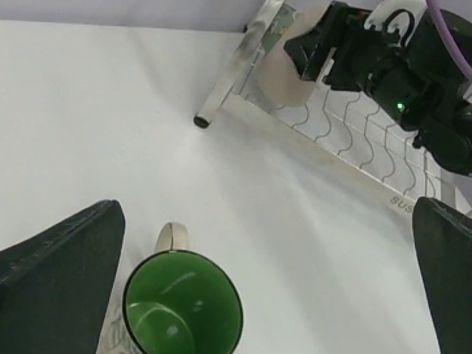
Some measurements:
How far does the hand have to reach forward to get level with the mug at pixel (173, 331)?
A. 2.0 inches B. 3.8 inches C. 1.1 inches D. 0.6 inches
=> B. 3.8 inches
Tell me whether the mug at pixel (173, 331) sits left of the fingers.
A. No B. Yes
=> B. Yes
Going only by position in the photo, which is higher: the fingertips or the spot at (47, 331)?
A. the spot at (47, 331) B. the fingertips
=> B. the fingertips
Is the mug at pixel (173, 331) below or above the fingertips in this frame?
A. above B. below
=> B. below
